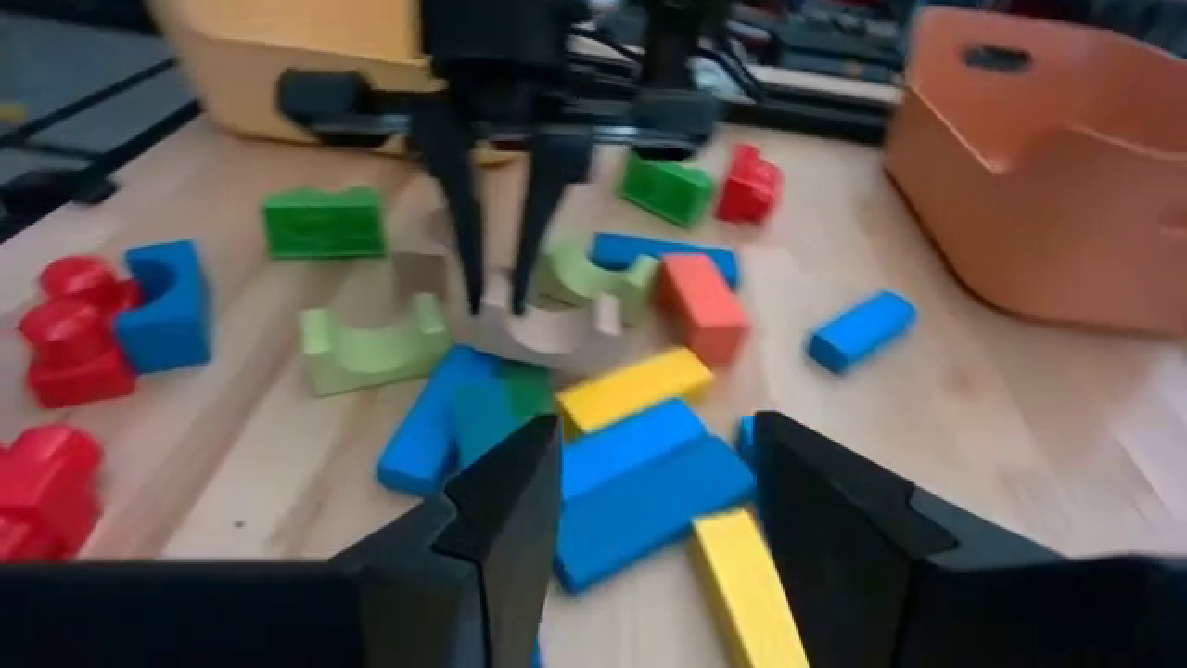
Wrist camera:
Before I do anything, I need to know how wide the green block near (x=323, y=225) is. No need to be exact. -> Approximately 4 cm.
